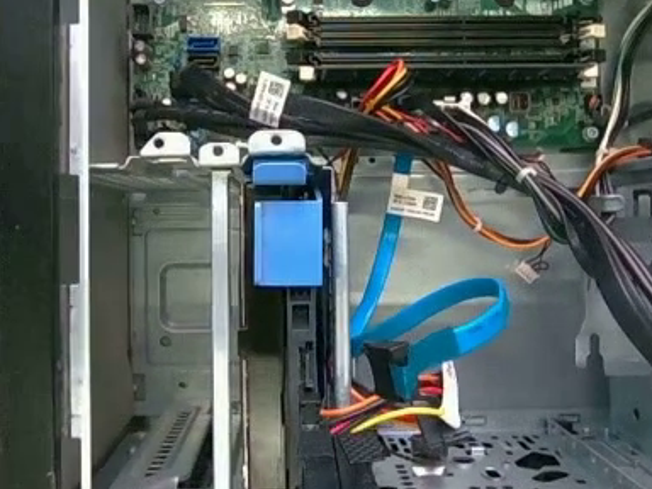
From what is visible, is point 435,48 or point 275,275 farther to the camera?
point 435,48

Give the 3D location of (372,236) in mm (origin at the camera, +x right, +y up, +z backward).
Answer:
(25, 4, -363)

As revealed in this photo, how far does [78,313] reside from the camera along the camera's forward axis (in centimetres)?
19.3

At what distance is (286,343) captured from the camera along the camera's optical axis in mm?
215

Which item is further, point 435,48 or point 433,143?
point 435,48

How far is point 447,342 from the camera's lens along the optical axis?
0.601ft

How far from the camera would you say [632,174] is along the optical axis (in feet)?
1.05

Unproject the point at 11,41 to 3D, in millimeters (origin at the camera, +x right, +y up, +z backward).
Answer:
(-89, 57, -182)

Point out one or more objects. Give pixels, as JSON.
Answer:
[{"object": "blue data cable", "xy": [440, 321]}]

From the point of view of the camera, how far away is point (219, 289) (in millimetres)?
210

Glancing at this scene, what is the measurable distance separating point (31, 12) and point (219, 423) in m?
0.13

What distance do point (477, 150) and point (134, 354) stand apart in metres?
0.20

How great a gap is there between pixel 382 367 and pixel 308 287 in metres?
0.05

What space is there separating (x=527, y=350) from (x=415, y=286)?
70mm

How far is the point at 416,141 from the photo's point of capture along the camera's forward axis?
0.28 m

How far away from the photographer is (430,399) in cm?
22.5

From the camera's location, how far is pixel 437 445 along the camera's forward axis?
230 mm
